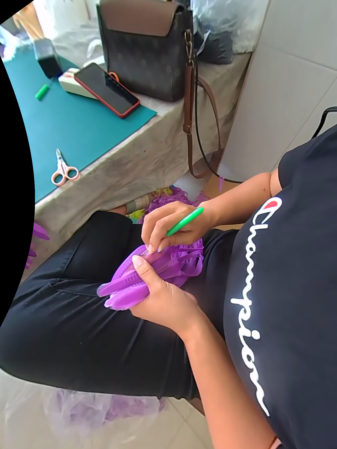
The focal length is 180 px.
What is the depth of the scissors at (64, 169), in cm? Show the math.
Opposite edges: (58, 149), (58, 186)
Actual size across the view ≈ 8.5 cm
Apparent size = 186 − 149 = 37 px
Distance from the camera = focal length × actual size ÷ apparent size = 180 × 8.5 ÷ 37 = 41.4 cm
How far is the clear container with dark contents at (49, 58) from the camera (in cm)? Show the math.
Opposite edges: (39, 38), (54, 78)
Actual size across the view ≈ 12.8 cm
Apparent size = √((54 − 39)² + (78 − 38)²) = 43 px
Distance from the camera = focal length × actual size ÷ apparent size = 180 × 12.8 ÷ 43 = 53.6 cm
